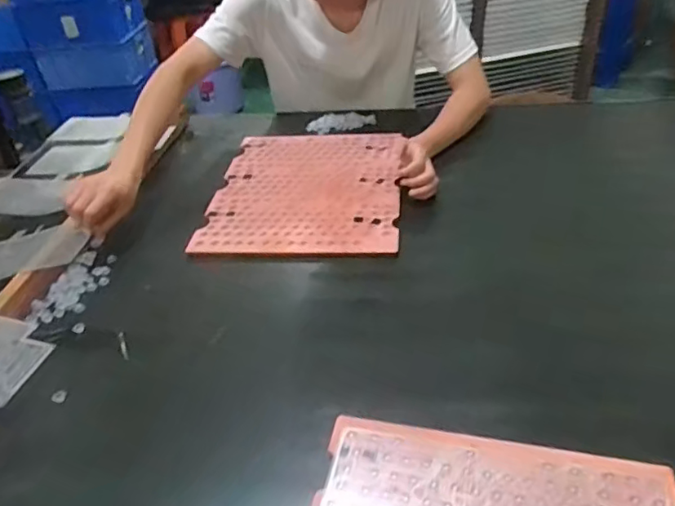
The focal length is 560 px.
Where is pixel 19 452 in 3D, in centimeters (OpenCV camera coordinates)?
(-34.1, 21.4, 60.4)

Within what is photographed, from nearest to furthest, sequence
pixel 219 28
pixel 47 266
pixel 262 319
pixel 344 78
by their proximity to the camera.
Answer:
1. pixel 262 319
2. pixel 47 266
3. pixel 219 28
4. pixel 344 78

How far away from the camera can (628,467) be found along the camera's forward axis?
0.525 m

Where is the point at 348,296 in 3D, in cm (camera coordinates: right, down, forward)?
(1.5, 5.8, 74.4)

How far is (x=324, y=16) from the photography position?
1078 mm

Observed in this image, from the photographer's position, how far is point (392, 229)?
84.2 centimetres

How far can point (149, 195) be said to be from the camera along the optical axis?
103.6cm

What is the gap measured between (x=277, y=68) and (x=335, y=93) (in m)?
0.130

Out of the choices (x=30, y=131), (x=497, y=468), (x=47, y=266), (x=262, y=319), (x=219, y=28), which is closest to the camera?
(x=497, y=468)

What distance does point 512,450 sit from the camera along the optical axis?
542mm

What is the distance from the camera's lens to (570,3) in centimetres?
210.8

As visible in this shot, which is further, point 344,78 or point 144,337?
point 344,78

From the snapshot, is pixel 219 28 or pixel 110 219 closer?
pixel 110 219

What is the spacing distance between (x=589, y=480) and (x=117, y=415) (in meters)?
0.486

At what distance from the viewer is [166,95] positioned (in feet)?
3.152

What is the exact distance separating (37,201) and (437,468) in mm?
1044

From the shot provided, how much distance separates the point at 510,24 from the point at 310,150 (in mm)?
1447

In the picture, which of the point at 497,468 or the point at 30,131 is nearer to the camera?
the point at 497,468

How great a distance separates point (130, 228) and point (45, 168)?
37.6 cm

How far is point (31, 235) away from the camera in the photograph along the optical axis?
0.915m

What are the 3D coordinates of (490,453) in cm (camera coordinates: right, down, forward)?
(14.7, 19.2, 54.1)

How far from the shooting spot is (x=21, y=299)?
0.771 m

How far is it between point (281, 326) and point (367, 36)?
660 mm
